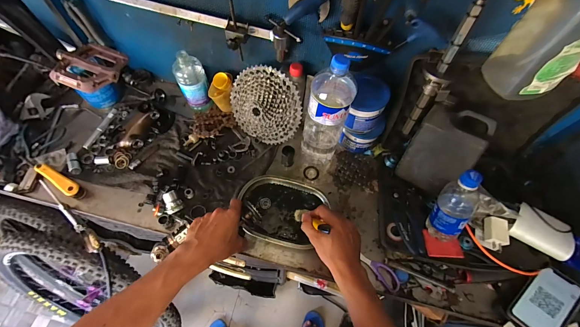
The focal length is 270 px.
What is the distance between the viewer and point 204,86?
0.711 m

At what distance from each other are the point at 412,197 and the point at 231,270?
58.9cm

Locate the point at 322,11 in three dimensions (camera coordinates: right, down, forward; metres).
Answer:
(0.062, -0.285, 0.501)

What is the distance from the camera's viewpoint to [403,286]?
1.867 ft

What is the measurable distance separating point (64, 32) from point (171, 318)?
0.919 metres

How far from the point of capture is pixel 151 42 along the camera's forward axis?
2.297 feet

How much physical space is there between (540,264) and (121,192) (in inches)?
37.05

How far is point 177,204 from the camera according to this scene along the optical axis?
0.599 m

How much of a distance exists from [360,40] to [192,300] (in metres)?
1.310

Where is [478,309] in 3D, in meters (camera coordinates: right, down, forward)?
(0.399, 0.308, 0.563)

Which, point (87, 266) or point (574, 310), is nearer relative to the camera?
point (574, 310)

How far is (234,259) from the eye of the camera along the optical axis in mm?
679

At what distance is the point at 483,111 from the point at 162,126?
0.796 meters

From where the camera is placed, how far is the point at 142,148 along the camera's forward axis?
2.311 ft

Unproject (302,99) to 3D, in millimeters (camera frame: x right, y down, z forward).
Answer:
(30, -156, 646)

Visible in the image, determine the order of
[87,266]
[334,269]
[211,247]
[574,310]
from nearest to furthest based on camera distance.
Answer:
1. [211,247]
2. [334,269]
3. [574,310]
4. [87,266]

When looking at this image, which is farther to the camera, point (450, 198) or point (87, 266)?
point (87, 266)

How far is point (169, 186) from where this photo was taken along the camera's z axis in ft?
2.083

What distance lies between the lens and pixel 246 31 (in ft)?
1.843

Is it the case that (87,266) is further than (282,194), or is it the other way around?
(87,266)

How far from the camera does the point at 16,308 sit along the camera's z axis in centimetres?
124.0

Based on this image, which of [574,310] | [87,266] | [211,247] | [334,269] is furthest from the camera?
[87,266]

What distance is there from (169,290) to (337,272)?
26.6 cm
